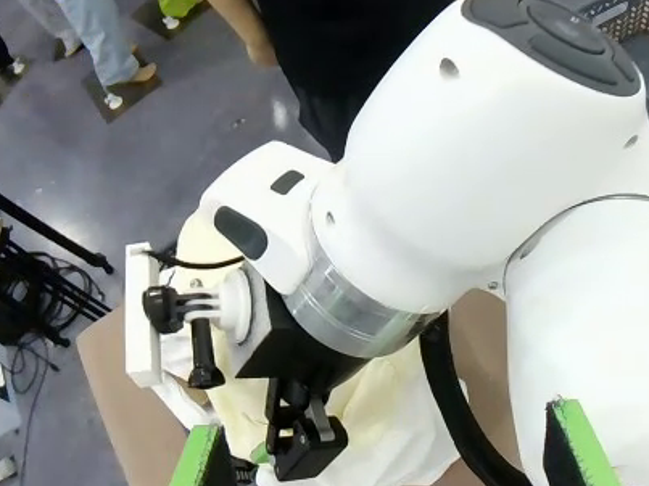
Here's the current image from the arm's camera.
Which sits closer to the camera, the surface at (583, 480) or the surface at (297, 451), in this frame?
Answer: the surface at (583, 480)
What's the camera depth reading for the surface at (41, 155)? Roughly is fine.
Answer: 2279 millimetres
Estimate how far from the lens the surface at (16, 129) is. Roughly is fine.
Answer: 2404 millimetres
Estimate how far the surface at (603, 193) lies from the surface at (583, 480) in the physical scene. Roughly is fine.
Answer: 136 millimetres
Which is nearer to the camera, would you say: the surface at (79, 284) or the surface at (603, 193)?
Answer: the surface at (603, 193)
